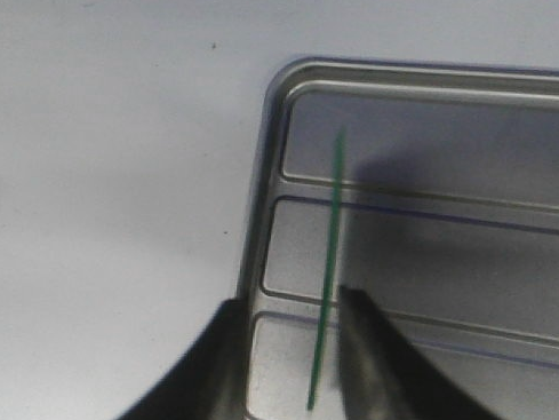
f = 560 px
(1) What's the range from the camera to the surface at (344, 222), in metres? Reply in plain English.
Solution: The camera is separated from the surface at (344, 222) by 0.213 m.
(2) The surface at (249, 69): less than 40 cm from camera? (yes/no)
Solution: yes
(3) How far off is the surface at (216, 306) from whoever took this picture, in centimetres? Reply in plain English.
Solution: The surface at (216, 306) appears at a camera distance of 22.0 cm.
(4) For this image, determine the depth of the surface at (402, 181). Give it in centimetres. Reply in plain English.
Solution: In this image, the depth of the surface at (402, 181) is roughly 21.1 cm.
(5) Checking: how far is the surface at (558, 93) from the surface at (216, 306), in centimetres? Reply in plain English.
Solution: Straight-line distance, the surface at (558, 93) to the surface at (216, 306): 15.0 cm.
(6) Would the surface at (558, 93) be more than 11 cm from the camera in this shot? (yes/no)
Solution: yes
